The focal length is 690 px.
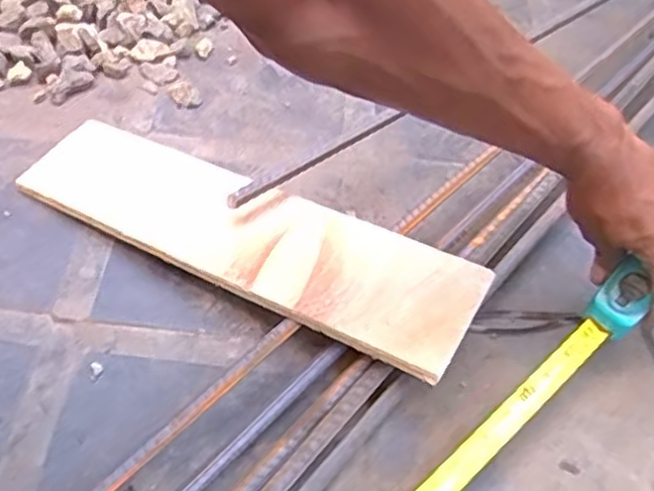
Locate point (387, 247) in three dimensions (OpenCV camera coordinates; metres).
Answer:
(0.046, 0.002, 0.546)

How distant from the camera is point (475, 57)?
362mm

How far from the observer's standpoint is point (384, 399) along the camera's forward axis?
50.3 centimetres

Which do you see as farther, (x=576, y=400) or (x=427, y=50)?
(x=576, y=400)

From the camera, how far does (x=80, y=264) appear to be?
0.57 metres

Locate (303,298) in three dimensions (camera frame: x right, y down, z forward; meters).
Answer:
(-0.019, 0.039, 0.512)

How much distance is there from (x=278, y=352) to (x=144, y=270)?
13.7cm

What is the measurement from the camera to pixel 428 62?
35.3cm

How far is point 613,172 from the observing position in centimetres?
45.2

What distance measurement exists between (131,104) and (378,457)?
439 mm

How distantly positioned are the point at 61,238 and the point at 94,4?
0.33 metres

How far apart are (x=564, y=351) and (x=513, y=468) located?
9.3 centimetres

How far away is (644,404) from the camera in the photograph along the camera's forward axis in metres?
0.55

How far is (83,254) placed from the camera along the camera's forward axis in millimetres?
573

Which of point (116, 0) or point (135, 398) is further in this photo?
point (116, 0)

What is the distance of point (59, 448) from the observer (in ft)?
1.54

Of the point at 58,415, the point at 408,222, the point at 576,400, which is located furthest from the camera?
the point at 408,222

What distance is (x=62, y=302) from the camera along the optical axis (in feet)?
1.77

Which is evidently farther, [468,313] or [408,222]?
[408,222]

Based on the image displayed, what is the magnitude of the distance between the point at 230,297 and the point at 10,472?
0.21 metres

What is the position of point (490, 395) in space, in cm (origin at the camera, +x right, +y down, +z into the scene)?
(12.2, 11.3, 53.8)

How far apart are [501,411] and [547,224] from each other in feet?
0.65

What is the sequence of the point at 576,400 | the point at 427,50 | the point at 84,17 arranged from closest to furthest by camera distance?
the point at 427,50
the point at 576,400
the point at 84,17
